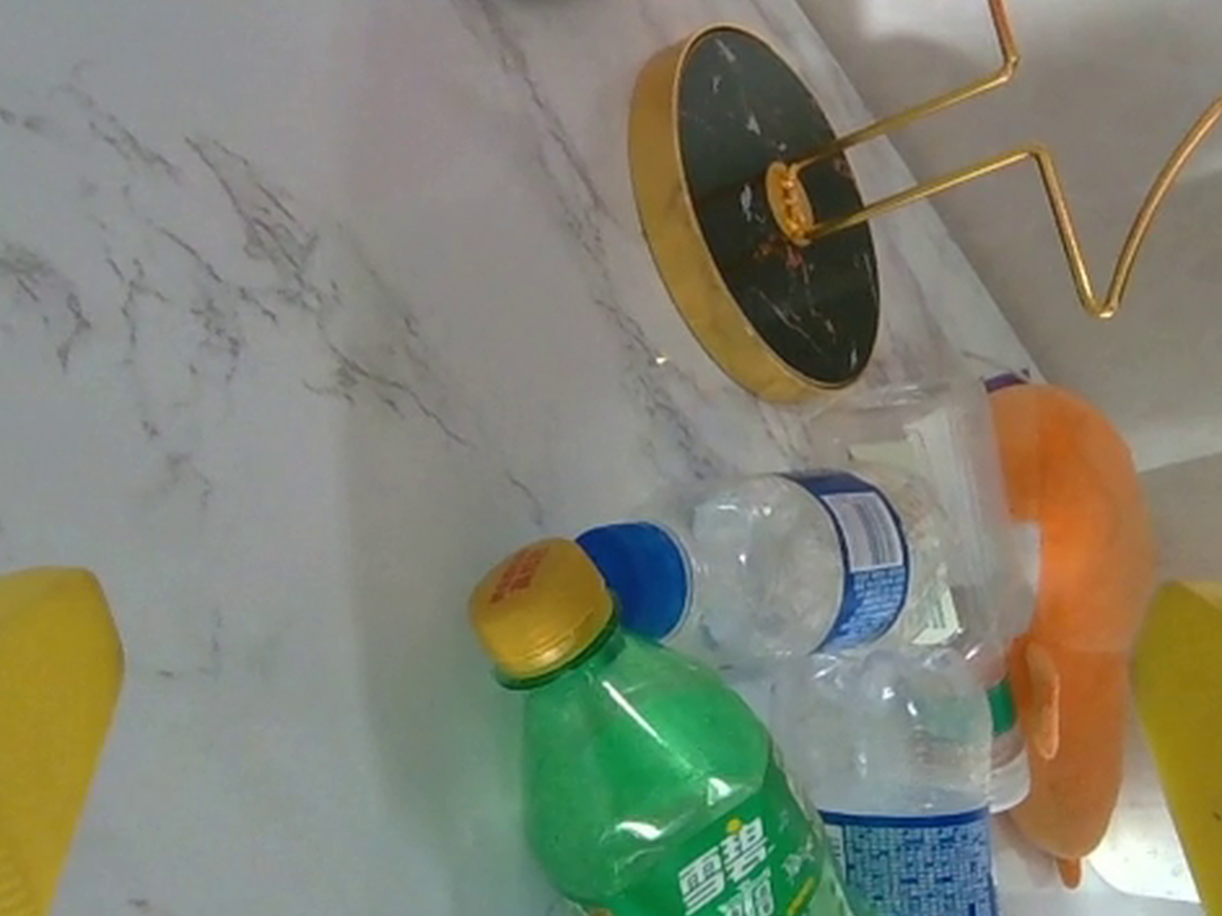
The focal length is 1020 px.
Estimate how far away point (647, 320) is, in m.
0.345
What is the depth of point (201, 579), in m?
0.200
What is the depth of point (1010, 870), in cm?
44.5
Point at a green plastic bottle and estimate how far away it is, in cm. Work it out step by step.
Position in the image: (673, 829)
Opposite edges: (530, 841), (750, 712)
Size in the image = sqrt((750 - 530)**2 + (841 - 712)**2) = 255 px
Actual size ~ 5.6 cm
Depth = focal length * actual size / size in the image = 1020 * 5.6 / 255 = 22.4 cm
